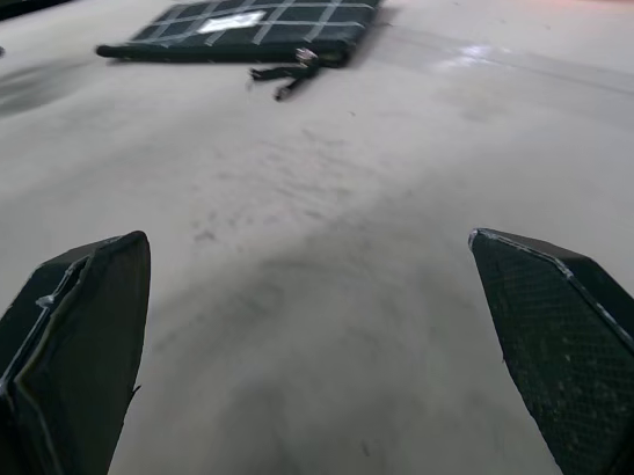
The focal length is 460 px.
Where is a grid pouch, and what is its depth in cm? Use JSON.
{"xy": [311, 31], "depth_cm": 32.2}
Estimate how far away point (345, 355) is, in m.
0.133
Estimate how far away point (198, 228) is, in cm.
19.2
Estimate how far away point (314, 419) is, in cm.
12.0
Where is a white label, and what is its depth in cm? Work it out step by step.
Location: (243, 20)
Edges: (199, 28), (262, 17)
Size in the image = sqrt((262 - 199)^2 + (28 - 17)^2) = 64 px
Physical size ≈ 5.4 cm
Distance from the camera = focal length * physical size / size in the image = 460 * 5.4 / 64 = 38.8 cm
